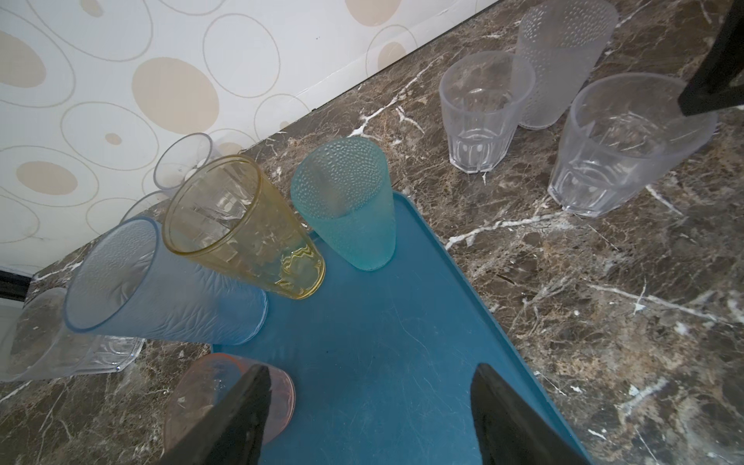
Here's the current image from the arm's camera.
Q1. If you flipped this picture across its vertical axis, on which side of the frosted blue tumbler at (140, 291) would the frosted grey tumbler at (567, 30) be: right or left? Return JSON.
A1. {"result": "left"}

Q2. Imagine showing someone this image flipped left-to-right; which object would they see farther left, the frosted blue tumbler at (140, 291) or the frosted grey tumbler at (567, 30)? Return JSON.
A2. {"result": "the frosted grey tumbler"}

